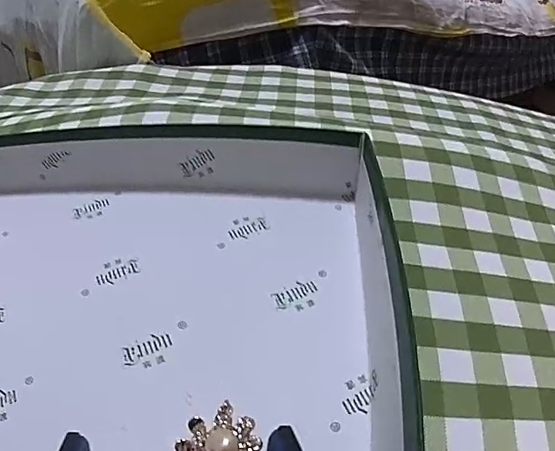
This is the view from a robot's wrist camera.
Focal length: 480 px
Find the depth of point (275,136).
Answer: around 0.213 meters
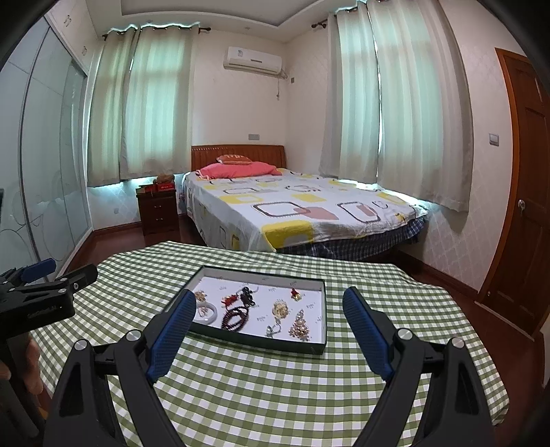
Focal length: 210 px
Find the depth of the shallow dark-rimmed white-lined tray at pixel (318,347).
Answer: around 0.324 meters
